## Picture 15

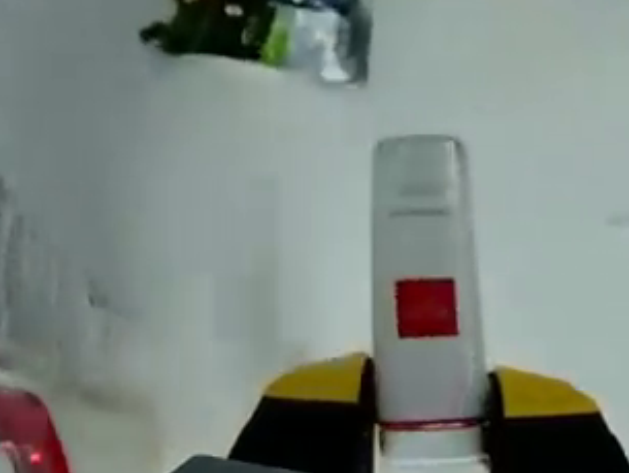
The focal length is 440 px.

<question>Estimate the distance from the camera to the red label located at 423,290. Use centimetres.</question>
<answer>around 10.4cm</answer>
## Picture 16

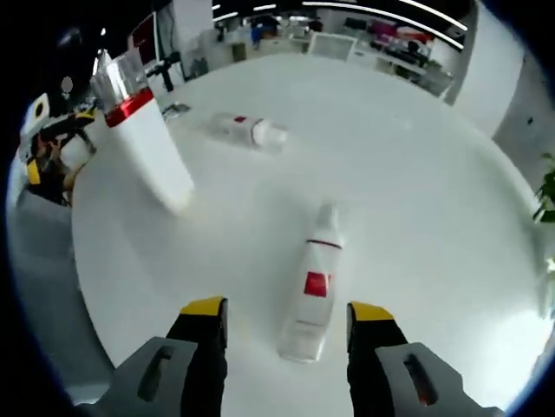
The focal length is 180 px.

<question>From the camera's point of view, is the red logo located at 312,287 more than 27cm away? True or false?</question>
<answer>false</answer>
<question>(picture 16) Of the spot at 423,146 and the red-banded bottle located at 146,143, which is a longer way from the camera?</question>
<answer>the spot at 423,146</answer>
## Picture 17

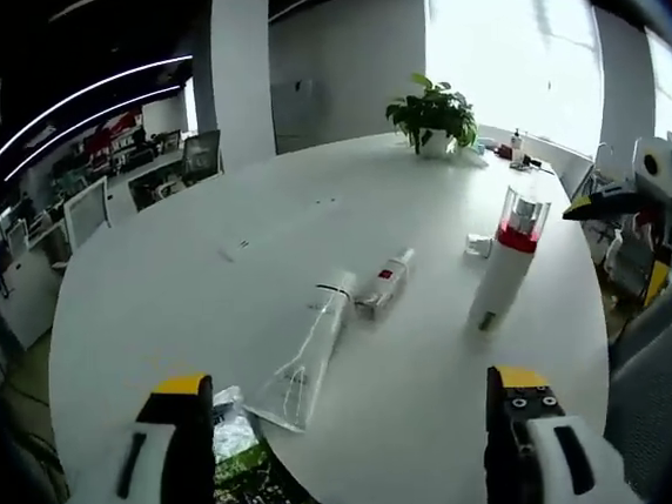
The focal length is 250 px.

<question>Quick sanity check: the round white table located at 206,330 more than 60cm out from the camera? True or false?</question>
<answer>false</answer>
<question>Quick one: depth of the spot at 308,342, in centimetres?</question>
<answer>around 24.5cm</answer>
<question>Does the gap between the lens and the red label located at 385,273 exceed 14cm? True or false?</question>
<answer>true</answer>
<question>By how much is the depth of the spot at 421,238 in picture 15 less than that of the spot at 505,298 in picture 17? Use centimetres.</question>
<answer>8.0cm</answer>
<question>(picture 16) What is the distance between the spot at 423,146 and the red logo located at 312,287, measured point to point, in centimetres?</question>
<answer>around 31.4cm</answer>
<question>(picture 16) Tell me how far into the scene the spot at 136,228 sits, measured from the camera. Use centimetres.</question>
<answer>around 16.2cm</answer>
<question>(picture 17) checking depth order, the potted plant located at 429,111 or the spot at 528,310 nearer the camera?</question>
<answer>the spot at 528,310</answer>
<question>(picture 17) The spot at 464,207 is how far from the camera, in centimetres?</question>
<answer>around 50.4cm</answer>
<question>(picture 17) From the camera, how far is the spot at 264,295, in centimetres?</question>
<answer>around 31.0cm</answer>
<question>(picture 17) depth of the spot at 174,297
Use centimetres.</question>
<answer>around 31.1cm</answer>
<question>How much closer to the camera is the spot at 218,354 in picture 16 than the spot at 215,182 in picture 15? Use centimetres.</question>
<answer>18.6cm</answer>
